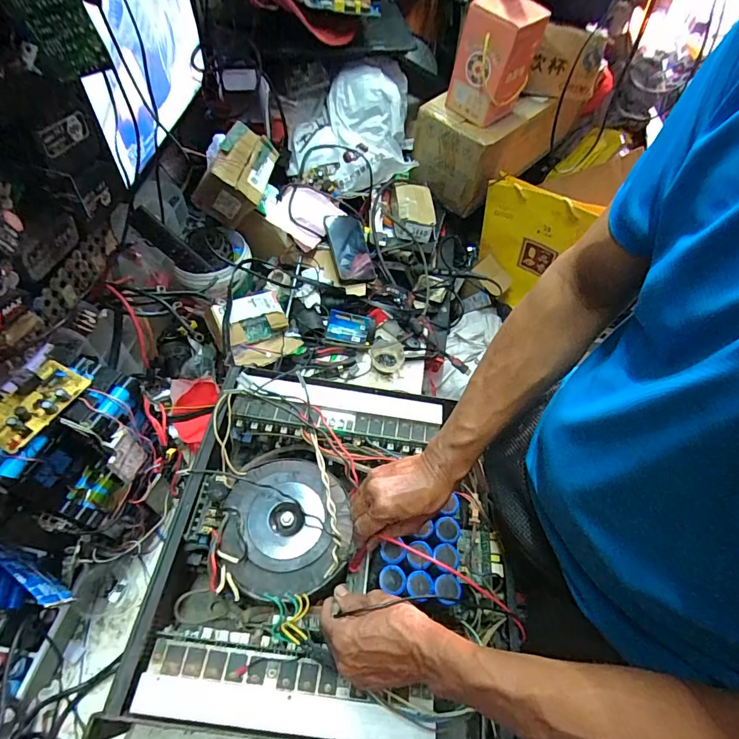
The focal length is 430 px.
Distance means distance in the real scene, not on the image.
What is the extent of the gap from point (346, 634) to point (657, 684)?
0.266 metres

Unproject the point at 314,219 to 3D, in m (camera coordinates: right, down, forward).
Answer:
(-0.112, -0.307, 0.872)

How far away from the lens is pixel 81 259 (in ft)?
2.053

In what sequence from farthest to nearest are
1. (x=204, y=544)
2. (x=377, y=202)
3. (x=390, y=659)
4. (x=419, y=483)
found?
(x=377, y=202), (x=204, y=544), (x=419, y=483), (x=390, y=659)

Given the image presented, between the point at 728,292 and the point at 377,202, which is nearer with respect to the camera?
the point at 728,292

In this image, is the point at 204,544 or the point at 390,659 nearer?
the point at 390,659

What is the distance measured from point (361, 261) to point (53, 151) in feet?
3.706

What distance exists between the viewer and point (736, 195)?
0.235 meters

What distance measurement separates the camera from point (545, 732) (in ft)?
1.075

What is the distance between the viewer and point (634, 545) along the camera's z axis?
12.91 inches

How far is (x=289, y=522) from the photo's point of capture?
1.814 feet

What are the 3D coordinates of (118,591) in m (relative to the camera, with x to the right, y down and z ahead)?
(-0.349, 0.309, 0.592)

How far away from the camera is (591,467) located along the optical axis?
1.114ft

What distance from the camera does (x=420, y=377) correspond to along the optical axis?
2.792 feet

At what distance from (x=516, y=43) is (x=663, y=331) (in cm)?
74.8

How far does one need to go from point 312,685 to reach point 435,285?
2.444ft

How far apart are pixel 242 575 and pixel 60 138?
1.954ft

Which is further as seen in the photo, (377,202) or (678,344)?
(377,202)

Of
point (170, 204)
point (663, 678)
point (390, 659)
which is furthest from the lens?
point (170, 204)

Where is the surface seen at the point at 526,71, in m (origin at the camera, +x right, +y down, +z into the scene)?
(0.315, -0.599, 0.857)

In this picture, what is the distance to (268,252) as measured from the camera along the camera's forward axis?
85.8 cm

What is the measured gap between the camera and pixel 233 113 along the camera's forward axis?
903 millimetres

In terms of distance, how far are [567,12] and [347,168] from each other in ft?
1.928
